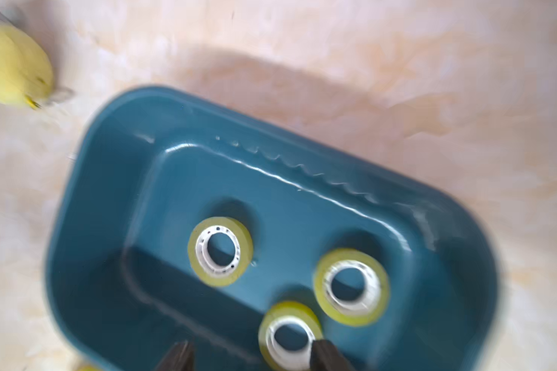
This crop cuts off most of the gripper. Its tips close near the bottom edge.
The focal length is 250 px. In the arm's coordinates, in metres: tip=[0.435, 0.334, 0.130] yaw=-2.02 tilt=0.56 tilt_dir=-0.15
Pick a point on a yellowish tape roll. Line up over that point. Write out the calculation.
Yellowish tape roll: pixel (356, 313)
Where the gripper would land: (273, 296)
Error right in the picture ≈ 0.059 m
Error up in the picture ≈ -0.005 m
Picture right, in the arm's axes = (cos(yaw), sin(yaw)) = (cos(-2.02), sin(-2.02)) = (-0.434, -0.901)
Picture up, in the arm's axes = (-sin(yaw), cos(yaw)) = (0.901, -0.434)
Move = error right × picture right + error up × picture up = 0.059 × (-0.434, -0.901) + (-0.005) × (0.901, -0.434) = (-0.030, -0.051) m
New position = tip + move = (0.435, 0.334) + (-0.030, -0.051) = (0.405, 0.283) m
Distance to move = √((-0.030)² + (-0.051)²) = 0.059 m
Already lined up (within 0.02 m)? 0.059 ≥ 0.02, so no
